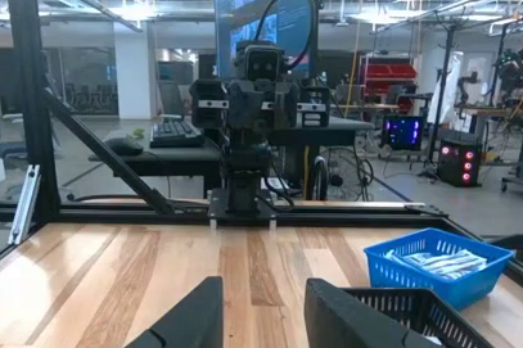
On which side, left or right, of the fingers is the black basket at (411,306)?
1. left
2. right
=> 2. right
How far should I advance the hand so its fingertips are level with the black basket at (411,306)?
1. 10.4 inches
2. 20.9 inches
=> 1. 10.4 inches
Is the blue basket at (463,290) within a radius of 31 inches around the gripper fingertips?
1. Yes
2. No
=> 1. Yes
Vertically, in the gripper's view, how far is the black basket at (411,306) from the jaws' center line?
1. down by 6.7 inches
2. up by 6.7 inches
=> 1. down by 6.7 inches
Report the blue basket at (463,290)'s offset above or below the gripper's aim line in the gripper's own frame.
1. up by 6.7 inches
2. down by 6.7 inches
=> 2. down by 6.7 inches
